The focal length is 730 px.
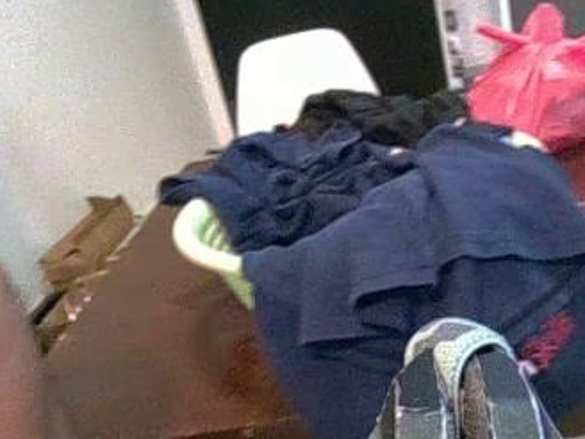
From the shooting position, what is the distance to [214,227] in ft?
2.082

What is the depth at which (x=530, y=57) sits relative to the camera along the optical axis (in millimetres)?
799

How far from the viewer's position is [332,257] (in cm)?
43.1

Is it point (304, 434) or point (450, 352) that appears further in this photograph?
point (304, 434)

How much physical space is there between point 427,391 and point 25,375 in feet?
1.107

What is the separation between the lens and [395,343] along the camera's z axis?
415 mm

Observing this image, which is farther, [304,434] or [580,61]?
[580,61]

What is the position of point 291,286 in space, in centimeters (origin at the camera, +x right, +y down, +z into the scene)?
(0.0, 4.1, 44.4)

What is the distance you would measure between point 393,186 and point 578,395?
178mm

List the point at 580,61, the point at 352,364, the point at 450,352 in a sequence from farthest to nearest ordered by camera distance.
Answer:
the point at 580,61 > the point at 352,364 > the point at 450,352

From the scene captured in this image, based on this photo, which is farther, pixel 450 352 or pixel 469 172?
pixel 469 172

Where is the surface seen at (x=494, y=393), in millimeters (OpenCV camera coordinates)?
(25, 21, 85)

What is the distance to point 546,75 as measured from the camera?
770mm

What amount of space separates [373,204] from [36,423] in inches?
8.94

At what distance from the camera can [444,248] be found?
1.355 ft

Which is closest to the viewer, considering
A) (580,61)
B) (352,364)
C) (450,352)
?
(450,352)

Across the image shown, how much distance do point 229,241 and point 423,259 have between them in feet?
0.873

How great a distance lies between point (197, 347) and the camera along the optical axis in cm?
58.8

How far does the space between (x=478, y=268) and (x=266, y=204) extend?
0.271 m

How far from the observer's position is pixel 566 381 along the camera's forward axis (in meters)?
0.413

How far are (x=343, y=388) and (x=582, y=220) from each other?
0.605 feet

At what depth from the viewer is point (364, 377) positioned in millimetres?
432

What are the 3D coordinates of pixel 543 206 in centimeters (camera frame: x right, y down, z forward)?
(15.9, -0.9, 44.1)
